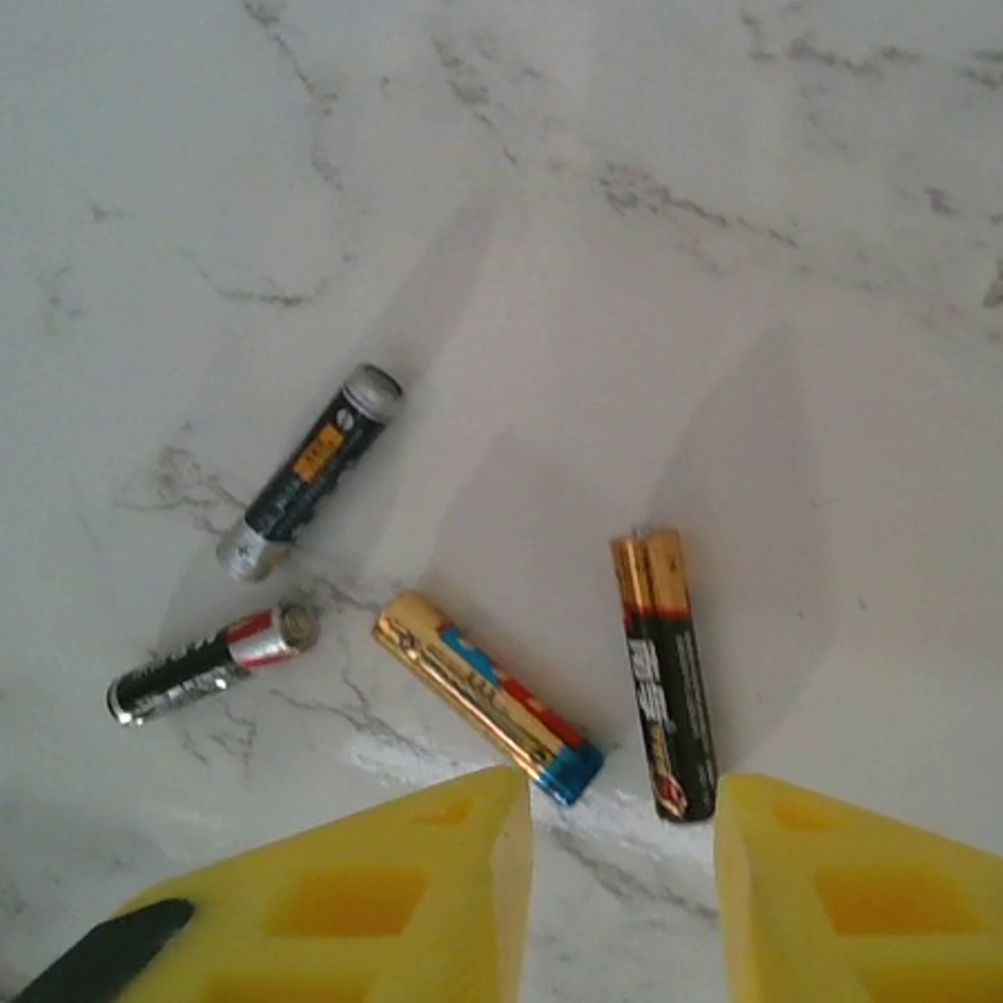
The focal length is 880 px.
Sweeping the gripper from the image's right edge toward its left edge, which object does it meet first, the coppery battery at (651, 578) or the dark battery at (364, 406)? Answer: the coppery battery
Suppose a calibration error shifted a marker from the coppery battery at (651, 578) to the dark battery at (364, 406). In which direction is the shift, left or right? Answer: left
